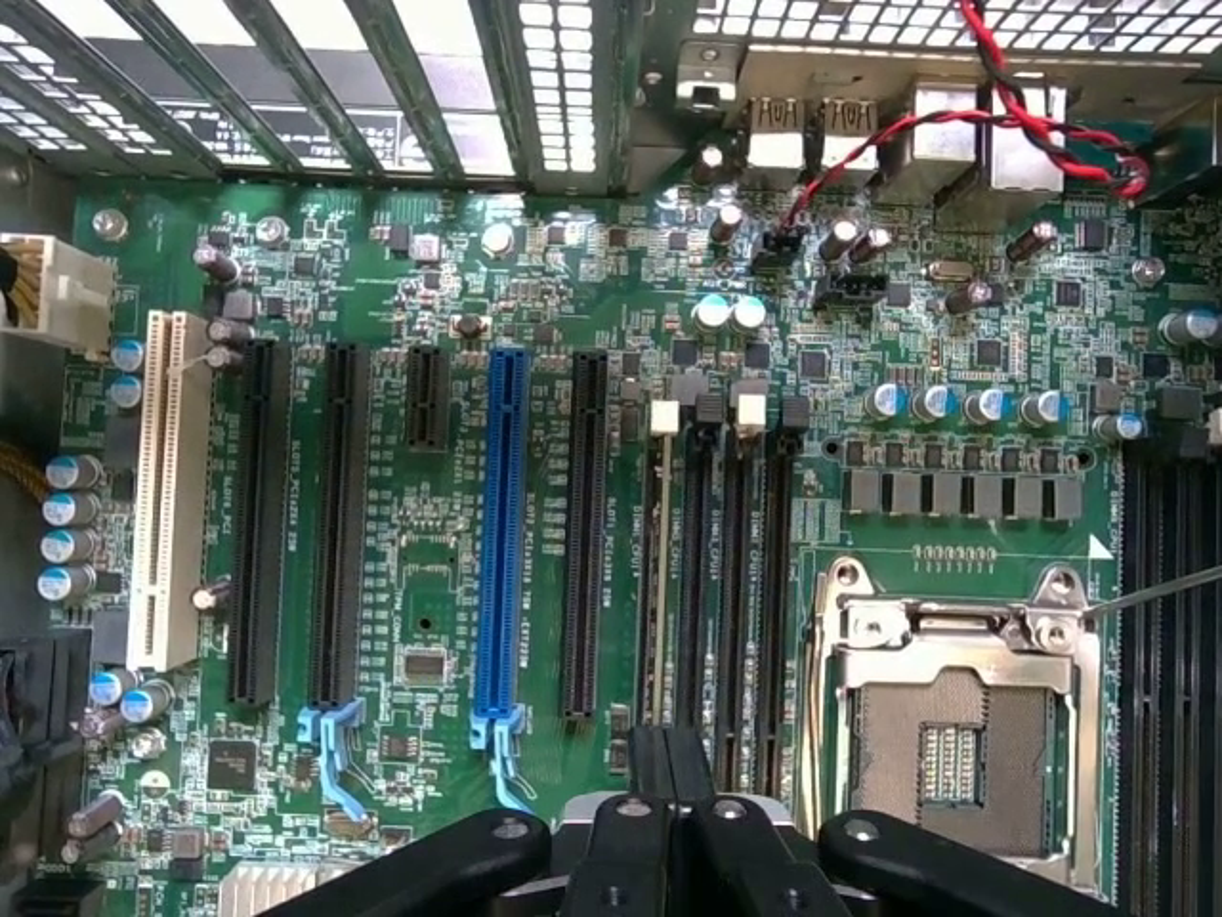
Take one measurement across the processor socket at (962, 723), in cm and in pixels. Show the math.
Actual size ≈ 7.6 cm
Edge pixels: (806, 719), (1098, 727)
Size in pixels = sqrt((1098 - 806)^2 + (727 - 719)^2) = 292 px
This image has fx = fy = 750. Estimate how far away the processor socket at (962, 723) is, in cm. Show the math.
Distance from the camera = focal length * actual size / size in pixels = 750 * 7.6 / 292 = 19.5 cm
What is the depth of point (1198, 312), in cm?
18.9
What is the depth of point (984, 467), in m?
0.195
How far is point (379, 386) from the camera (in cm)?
19.3
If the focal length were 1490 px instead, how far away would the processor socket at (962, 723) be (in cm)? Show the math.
Distance from the camera = focal length * actual size / size in pixels = 1490 * 7.6 / 292 = 38.8 cm
